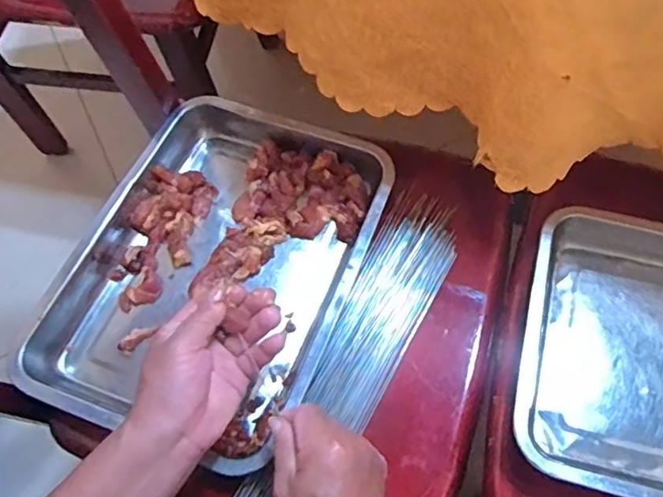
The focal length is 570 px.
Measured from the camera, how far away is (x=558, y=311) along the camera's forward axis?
21.56 inches

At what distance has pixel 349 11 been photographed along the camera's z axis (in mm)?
503

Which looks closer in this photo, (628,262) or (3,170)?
(628,262)

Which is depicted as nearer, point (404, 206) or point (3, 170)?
point (404, 206)

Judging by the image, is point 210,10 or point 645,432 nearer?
point 645,432

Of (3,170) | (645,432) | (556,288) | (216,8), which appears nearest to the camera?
(645,432)

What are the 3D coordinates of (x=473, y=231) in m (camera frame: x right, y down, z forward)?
(0.161, -0.019, 0.628)

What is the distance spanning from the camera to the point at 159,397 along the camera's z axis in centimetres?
41.7

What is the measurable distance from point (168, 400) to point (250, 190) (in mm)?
271

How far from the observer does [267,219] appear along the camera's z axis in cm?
60.5

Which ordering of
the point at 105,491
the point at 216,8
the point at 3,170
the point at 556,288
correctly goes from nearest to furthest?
the point at 105,491
the point at 556,288
the point at 216,8
the point at 3,170

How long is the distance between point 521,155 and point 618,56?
11.6cm

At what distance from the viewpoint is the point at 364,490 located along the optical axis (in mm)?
394

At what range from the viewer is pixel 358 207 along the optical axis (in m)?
0.61

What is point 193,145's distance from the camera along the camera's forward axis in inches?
26.52

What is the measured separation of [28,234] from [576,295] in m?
1.08

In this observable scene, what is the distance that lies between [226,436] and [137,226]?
240mm

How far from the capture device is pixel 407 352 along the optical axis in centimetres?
54.2

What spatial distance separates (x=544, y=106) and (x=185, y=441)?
1.237ft

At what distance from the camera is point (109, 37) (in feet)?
1.93

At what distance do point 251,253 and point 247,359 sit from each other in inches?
5.86

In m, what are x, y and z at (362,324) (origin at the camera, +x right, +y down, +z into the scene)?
(0.031, 0.073, 0.550)

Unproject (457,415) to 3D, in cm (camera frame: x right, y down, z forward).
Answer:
(11.8, 15.6, 52.2)
